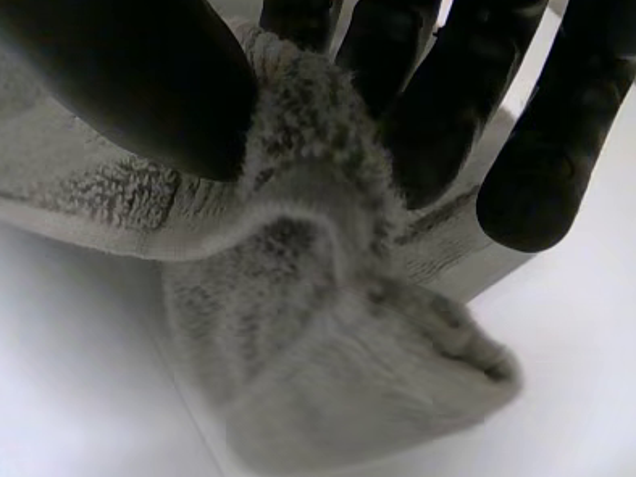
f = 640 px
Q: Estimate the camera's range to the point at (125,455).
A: 21 cm.
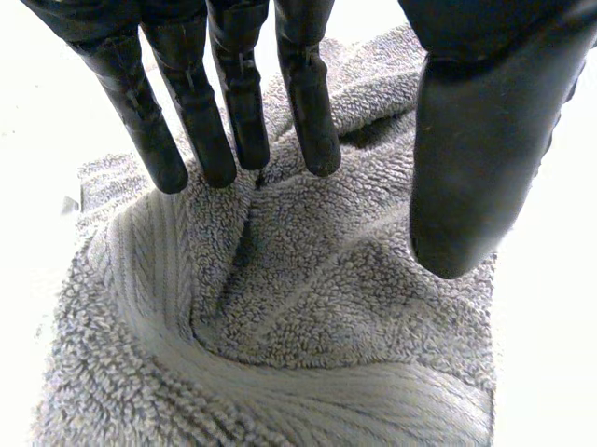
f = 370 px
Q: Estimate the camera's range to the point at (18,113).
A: 61 cm.
